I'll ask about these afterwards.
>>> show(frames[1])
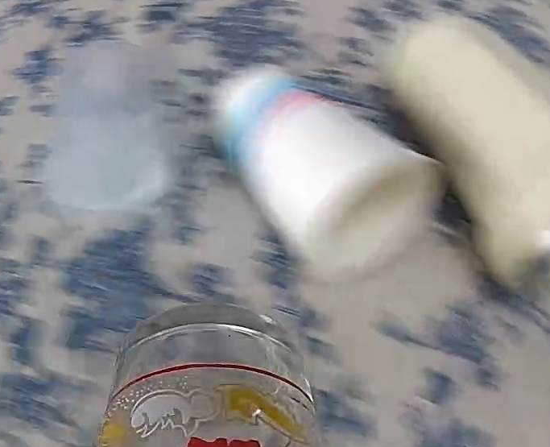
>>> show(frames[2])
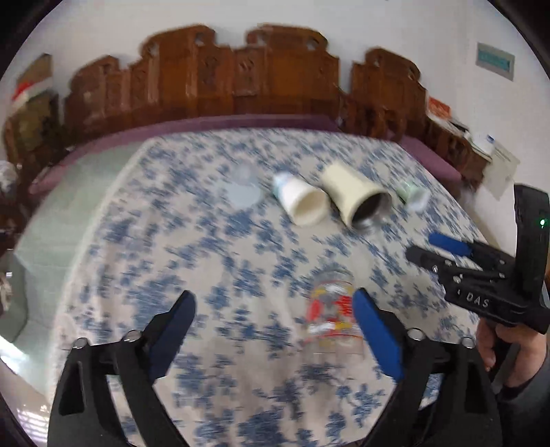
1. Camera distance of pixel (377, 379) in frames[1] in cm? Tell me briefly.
Around 20.2 cm.
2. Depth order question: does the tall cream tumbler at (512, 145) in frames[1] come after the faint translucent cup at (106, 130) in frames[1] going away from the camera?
No
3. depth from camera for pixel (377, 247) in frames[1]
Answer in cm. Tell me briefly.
The depth is 22.7 cm.
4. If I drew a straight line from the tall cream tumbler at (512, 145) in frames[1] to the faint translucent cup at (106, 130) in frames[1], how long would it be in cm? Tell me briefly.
I get 18.8 cm.
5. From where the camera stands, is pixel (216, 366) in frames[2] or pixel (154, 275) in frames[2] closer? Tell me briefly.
Pixel (216, 366) in frames[2], by the look of it.
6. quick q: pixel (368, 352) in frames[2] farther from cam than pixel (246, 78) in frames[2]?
No
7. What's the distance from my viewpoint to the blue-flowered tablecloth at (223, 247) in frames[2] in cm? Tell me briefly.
The depth is 31.3 cm.
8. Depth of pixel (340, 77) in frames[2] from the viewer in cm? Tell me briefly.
About 111.1 cm.
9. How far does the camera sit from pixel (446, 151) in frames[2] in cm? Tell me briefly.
Close to 104.9 cm.
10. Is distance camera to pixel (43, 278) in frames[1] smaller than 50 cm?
Yes
